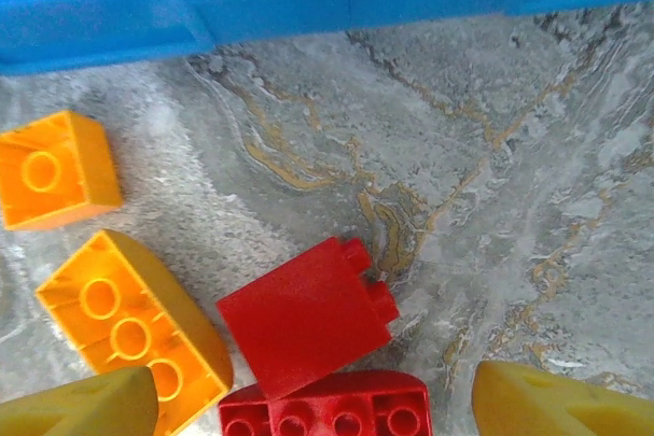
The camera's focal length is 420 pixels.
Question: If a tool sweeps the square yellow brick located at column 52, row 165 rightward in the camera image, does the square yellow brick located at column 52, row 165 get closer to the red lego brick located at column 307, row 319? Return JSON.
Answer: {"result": "yes"}

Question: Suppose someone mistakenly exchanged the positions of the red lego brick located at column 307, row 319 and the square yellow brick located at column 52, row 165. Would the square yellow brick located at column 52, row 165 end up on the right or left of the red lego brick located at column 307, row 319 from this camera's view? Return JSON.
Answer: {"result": "right"}

